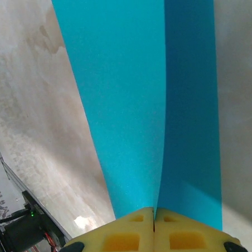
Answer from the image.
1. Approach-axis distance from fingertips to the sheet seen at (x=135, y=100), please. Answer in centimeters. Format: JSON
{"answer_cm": 3.5}
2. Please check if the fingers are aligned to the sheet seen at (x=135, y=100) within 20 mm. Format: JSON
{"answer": false}
